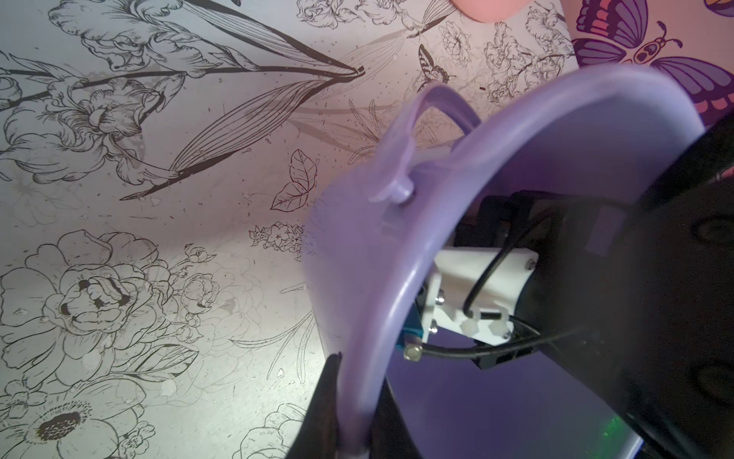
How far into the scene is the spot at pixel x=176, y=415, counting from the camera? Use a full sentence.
The camera is separated from the spot at pixel x=176, y=415 by 20.8 centimetres.
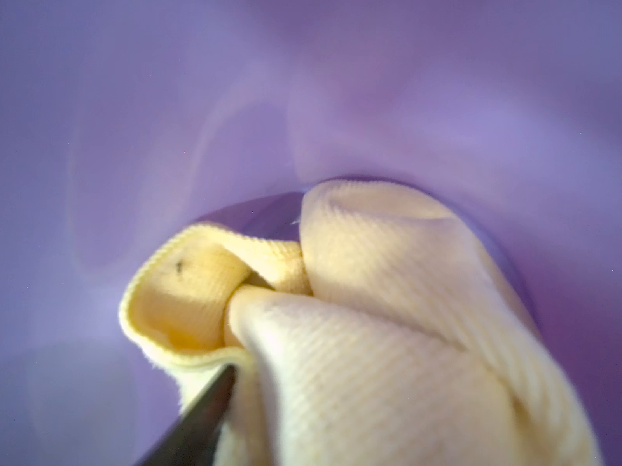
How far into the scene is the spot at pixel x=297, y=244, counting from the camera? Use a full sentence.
The camera is separated from the spot at pixel x=297, y=244 by 8.9 centimetres.
